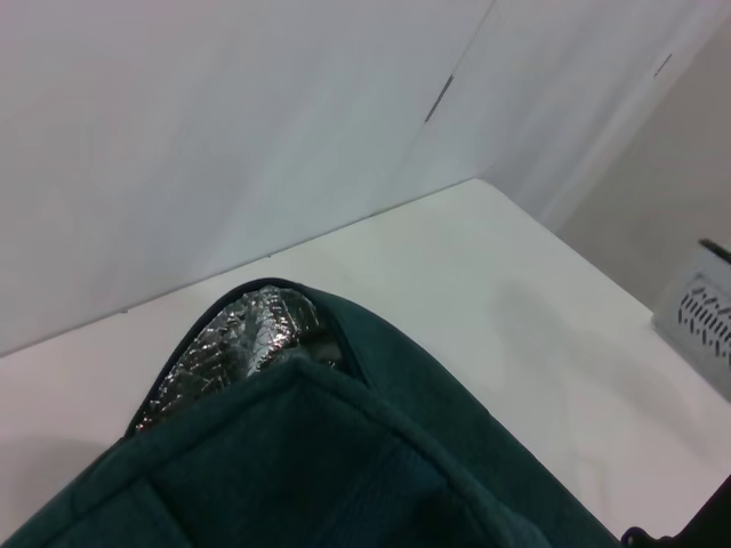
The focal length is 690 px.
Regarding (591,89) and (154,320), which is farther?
(591,89)

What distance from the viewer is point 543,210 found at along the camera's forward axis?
138.5 cm

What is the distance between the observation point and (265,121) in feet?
1.321

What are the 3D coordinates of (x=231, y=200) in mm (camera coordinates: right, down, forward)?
(-80, -49, 436)

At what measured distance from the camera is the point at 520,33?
60.7cm

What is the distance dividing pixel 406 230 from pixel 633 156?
3.853 feet

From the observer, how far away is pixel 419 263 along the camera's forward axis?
0.633 metres

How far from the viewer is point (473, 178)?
0.821m

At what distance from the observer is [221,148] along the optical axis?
38.8cm

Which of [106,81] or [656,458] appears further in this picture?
[656,458]

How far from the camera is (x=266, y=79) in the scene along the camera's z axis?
0.375m

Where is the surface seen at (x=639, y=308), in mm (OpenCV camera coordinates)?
(305, 34, 762)

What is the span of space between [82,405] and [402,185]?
1.218ft

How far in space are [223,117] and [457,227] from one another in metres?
0.388

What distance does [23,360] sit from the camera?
37.8 cm

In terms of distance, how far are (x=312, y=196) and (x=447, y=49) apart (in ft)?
0.486

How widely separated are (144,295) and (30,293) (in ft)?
0.298

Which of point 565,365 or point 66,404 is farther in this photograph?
point 565,365

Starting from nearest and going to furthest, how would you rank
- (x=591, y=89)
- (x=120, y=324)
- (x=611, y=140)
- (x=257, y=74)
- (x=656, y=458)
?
(x=257, y=74), (x=120, y=324), (x=656, y=458), (x=591, y=89), (x=611, y=140)

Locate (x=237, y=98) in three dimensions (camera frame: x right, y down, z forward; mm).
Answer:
(-64, -94, 368)

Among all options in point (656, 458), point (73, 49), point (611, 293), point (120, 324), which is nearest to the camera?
point (73, 49)

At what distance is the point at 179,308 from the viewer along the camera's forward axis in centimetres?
45.7

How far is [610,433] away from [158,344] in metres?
0.369
